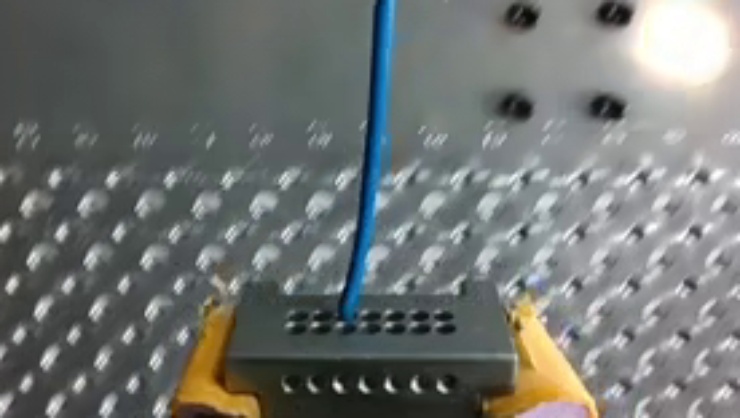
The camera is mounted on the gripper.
Q: The grey connector at (x=374, y=341) is how far from the camera? A rough figure will do.
A: Maybe 116 millimetres.
Q: For this image, determine the depth of pixel (x=569, y=320). A rough figure will do.
A: 293 millimetres.
Q: Tell me the distance from the viewpoint to pixel (x=400, y=49). A rough figure will do.
A: Maybe 267 millimetres.
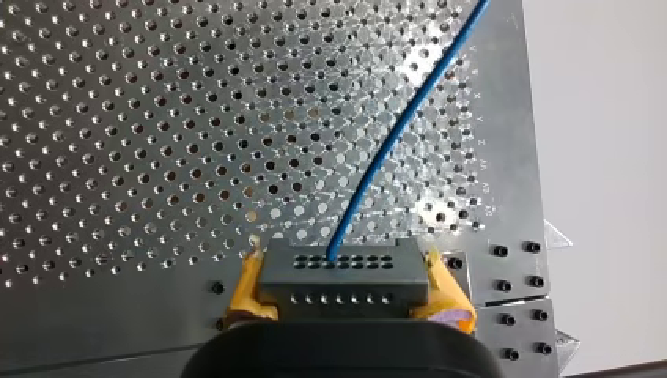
Q: Pixel (x=647, y=148) is how far from the camera? A rough figure will do.
A: Maybe 439 millimetres.
Q: For this image, determine the depth of pixel (x=287, y=189). A rough figure will do.
A: 392 millimetres.
Q: Tell me the distance from the viewpoint to pixel (x=628, y=55). A rough figure will do.
A: Maybe 429 millimetres.
